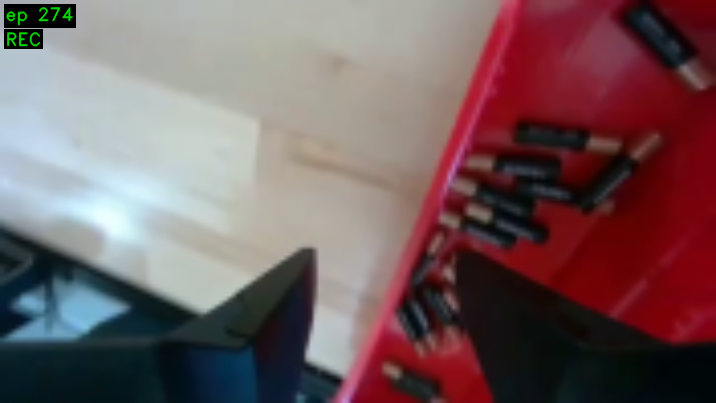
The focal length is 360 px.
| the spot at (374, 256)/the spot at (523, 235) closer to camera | the spot at (523, 235) |
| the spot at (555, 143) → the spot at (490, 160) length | 1.1 in |
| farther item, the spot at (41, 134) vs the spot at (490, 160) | the spot at (41, 134) |
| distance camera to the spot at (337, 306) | 10.2 in |
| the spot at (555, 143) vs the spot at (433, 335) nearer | the spot at (555, 143) |
